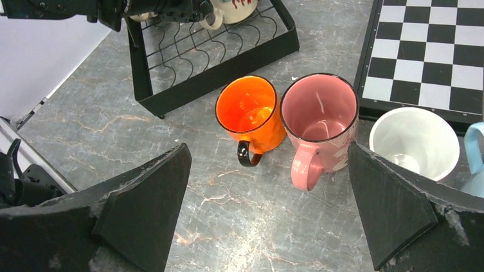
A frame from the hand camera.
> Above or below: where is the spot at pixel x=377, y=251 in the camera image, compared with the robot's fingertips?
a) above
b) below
b
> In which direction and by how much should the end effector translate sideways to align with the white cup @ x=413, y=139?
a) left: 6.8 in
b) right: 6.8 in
b
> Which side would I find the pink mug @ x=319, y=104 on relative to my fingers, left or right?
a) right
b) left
a
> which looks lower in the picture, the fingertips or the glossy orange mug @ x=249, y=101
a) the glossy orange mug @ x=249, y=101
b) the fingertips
b
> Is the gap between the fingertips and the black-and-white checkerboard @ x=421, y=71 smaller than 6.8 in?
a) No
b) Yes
a
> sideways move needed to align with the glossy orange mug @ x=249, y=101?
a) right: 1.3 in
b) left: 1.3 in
b
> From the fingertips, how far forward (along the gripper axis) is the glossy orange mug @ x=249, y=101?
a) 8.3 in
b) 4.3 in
a
